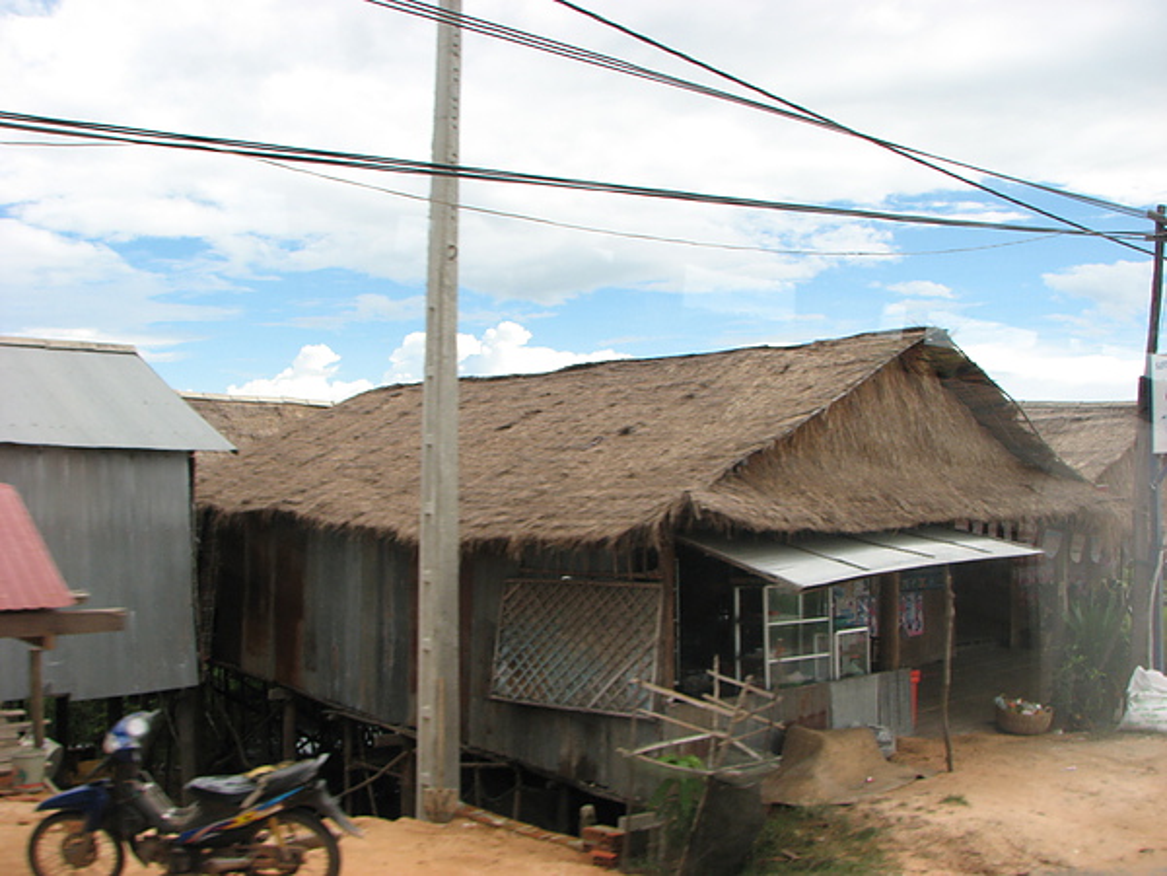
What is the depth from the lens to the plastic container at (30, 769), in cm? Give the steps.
Opposite edges: (28, 746), (28, 792)
Real size parallel to the image plane ~ 40.7 cm
Size in pixels = 792 - 746 = 46 px
Focal length ~ 1050 px
Distance from the camera = focal length * real size / size in pixels = 1050 * 40.7 / 46 = 929.0 cm
